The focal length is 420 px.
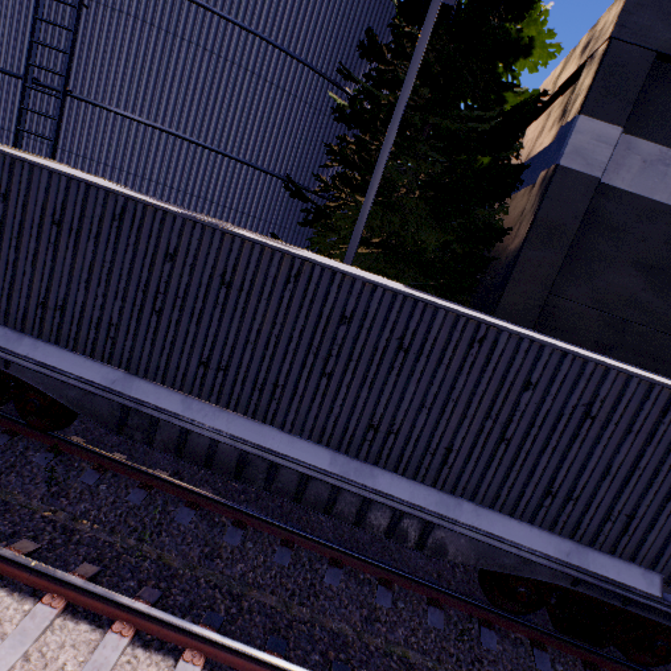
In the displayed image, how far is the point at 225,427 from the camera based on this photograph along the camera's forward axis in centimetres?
585

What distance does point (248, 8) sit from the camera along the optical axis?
1110cm

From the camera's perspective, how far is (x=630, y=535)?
555cm

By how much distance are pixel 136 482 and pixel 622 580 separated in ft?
22.8

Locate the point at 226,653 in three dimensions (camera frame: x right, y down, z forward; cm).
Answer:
(-111, 325, 424)

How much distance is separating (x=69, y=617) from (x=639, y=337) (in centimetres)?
1135

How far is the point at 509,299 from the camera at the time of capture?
9.57m

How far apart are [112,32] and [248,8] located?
3.43m

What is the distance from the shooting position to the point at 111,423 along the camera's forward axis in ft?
20.2

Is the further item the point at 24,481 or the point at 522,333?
the point at 24,481

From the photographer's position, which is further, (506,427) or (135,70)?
(135,70)

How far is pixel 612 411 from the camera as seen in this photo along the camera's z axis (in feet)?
17.5

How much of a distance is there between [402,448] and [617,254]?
721cm

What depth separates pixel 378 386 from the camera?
5685 mm

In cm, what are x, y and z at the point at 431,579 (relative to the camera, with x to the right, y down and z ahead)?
(151, 384, 656)

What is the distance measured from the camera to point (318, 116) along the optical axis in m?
12.9

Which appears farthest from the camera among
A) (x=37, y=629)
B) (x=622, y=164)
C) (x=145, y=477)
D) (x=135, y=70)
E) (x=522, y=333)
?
(x=135, y=70)

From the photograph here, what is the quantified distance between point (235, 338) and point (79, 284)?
2.35 m

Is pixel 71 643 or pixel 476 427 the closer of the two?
pixel 71 643

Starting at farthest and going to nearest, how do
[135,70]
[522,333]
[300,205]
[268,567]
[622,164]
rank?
[300,205] → [135,70] → [622,164] → [268,567] → [522,333]

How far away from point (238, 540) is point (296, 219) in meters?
10.2

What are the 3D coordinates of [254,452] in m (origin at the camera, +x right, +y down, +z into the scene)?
(-1.12, 1.62, 5.80)

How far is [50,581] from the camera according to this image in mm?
4359
